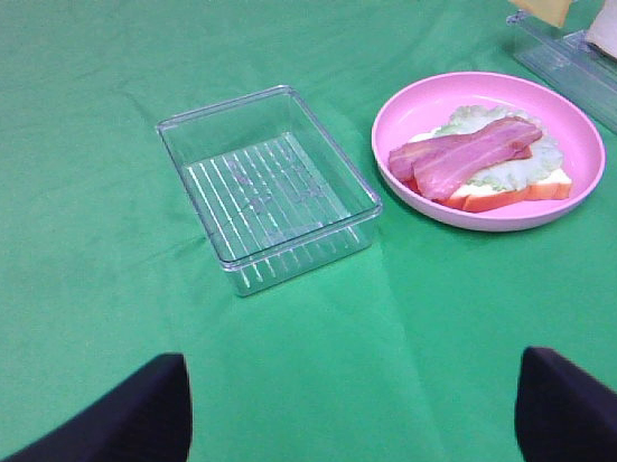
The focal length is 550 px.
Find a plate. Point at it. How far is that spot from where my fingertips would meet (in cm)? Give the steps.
Where the fingertips would meet: pixel (351, 389), depth ≈ 12.1 cm
Plate: pixel (422, 106), depth ≈ 57.3 cm
Ahead = object depth - fingertip depth = 57.3 - 12.1 = 45.2 cm
Right of the fingertips ≈ 7.3 cm
Down from the fingertips ≈ -17.4 cm
Total distance = sqrt(ahead^2 + right^2 + down^2) = sqrt(45.2^2 + 7.3^2 + (-17.4)^2) = 49.0 cm
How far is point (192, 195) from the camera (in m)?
0.451
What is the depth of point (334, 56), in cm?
66.5
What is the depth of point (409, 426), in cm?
36.6
